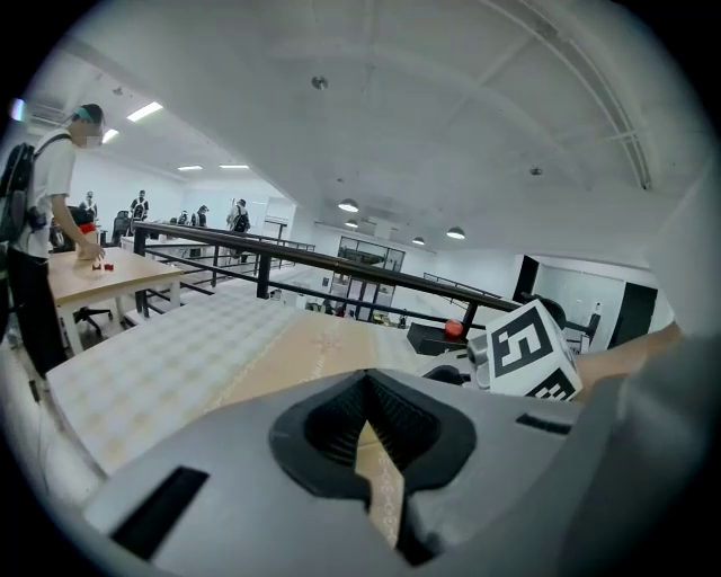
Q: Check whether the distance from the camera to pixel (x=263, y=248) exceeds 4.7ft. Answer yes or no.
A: no
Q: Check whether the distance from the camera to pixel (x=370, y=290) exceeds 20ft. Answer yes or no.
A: yes
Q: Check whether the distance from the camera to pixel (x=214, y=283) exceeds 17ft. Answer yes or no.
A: no
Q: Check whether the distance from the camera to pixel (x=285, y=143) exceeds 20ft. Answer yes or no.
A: no
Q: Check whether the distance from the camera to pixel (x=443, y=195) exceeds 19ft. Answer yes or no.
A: no
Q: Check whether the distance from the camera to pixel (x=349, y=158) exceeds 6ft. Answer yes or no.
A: yes
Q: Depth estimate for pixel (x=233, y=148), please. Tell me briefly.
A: It's 5.6ft away.
